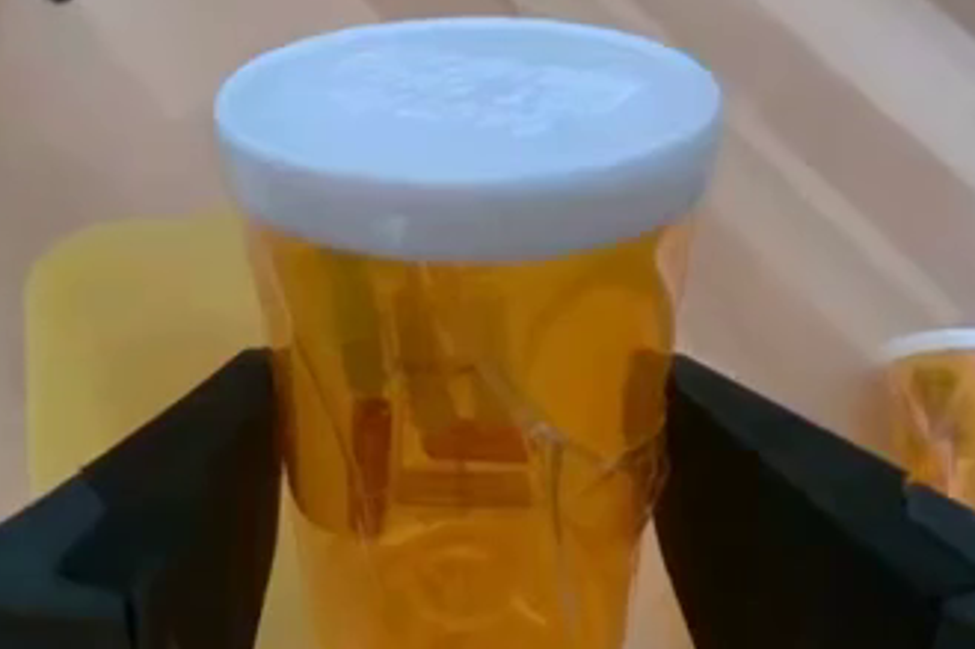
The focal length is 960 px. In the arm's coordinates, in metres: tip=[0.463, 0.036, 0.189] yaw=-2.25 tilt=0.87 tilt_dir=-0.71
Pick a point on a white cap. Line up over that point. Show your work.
White cap: pixel (466, 108)
Spot straight below the gripper: (470, 387)
Gap right in the image ≈ -0.003 m
Gap up in the image ≈ 0.017 m
Image right, in the arm's axes = (cos(yaw), sin(yaw)) = (cos(-2.25), sin(-2.25)) = (-0.628, -0.778)
Image up, in the arm's axes = (-sin(yaw), cos(yaw)) = (0.778, -0.628)
Move = gap right * image right + gap up * image up = -0.003 * (-0.628, -0.778) + 0.017 * (0.778, -0.628) = (0.015, -0.008) m
Goal = tip + move = (0.463, 0.036) + (0.015, -0.008) = (0.478, 0.028) m
Distance to move = sqrt(0.015^2 + (-0.008)^2) = 0.017 m
Lined up to begin with (within 0.02 m)? 0.017 < 0.02, so yes
